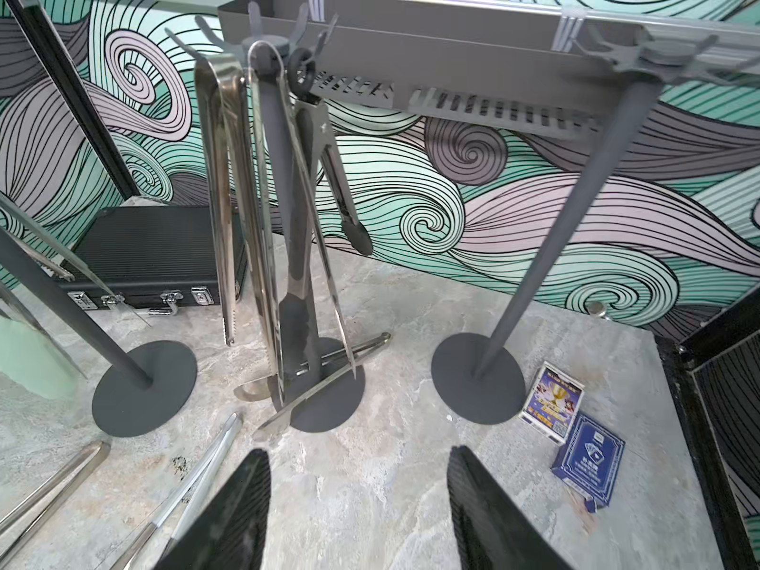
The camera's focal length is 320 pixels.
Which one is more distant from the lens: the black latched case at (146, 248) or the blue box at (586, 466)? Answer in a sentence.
Comparing the black latched case at (146, 248) with the blue box at (586, 466), the object at greater depth is the black latched case.
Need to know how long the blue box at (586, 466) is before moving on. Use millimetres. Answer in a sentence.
The span of the blue box at (586, 466) along its longest direction is 94 mm.
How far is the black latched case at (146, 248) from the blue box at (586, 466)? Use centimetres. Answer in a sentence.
The black latched case at (146, 248) and the blue box at (586, 466) sit about 74.7 cm from each other.
